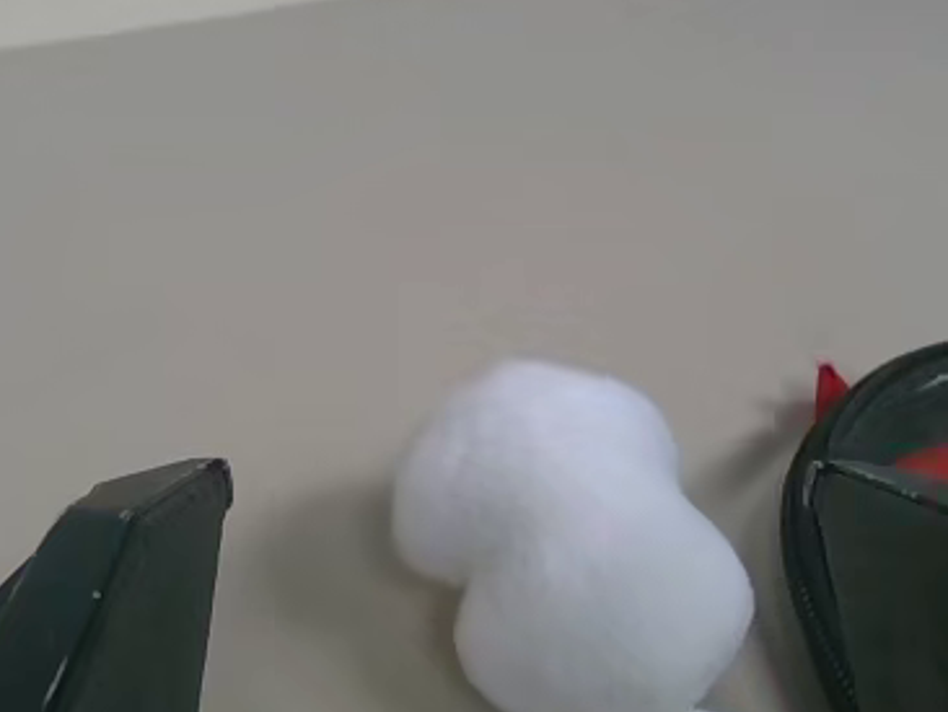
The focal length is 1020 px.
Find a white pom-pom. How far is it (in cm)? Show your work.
Pixel: (540, 503)
Edges: (458, 614), (681, 493)
Size in pixels = sqrt((681 - 458)^2 + (614 - 493)^2) = 254 px
Physical size ≈ 4.1 cm
Depth = focal length * physical size / size in pixels = 1020 * 4.1 / 254 = 16.5 cm
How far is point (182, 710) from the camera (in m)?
0.085
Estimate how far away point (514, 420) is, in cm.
16.8
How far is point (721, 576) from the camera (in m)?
0.162
